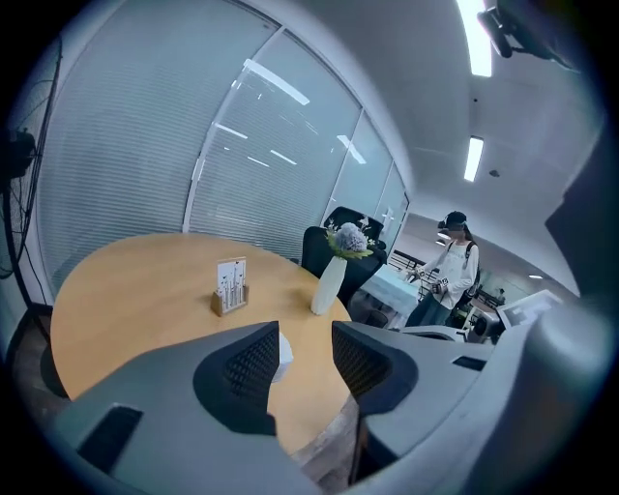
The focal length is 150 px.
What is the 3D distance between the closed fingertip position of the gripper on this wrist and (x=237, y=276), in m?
0.33

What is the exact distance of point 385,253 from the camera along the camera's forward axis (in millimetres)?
837

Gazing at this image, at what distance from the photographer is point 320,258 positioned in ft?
2.89

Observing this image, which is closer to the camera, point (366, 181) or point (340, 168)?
point (340, 168)

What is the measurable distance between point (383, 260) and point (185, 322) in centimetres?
96.2

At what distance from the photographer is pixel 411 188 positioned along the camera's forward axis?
9.882 ft

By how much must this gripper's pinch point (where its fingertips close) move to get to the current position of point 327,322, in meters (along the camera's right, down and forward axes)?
(0.054, 0.201, 0.353)

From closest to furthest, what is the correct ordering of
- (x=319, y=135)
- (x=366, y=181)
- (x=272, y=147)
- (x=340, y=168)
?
(x=272, y=147) < (x=319, y=135) < (x=340, y=168) < (x=366, y=181)

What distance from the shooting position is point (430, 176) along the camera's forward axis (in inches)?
114.70

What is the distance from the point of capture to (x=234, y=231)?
3.083 ft

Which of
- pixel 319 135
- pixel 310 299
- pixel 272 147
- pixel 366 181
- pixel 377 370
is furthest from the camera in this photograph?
pixel 366 181

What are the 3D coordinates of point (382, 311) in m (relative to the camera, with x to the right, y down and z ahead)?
(1.233, 1.079, 2.191)

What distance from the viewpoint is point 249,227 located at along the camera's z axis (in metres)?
1.00

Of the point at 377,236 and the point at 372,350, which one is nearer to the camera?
the point at 372,350

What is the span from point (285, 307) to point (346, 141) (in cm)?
157.8

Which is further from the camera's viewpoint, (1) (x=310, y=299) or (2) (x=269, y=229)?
(2) (x=269, y=229)

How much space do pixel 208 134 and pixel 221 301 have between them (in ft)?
2.92

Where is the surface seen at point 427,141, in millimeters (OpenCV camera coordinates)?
(2255, -2020, 1943)

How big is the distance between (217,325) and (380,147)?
241.6 centimetres

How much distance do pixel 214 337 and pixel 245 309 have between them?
357mm

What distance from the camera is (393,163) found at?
2059mm

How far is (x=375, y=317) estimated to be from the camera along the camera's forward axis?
1.57 metres

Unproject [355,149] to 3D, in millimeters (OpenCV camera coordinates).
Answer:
(508, -1081, 1386)

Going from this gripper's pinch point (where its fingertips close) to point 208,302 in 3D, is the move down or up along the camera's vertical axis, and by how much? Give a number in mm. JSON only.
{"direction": "down", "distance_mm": 100}

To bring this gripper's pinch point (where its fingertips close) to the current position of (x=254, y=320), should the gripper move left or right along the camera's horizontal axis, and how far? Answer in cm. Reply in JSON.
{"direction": "left", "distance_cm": 15.6}

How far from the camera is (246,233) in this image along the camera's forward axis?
3.282ft

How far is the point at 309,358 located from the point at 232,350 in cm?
32.0
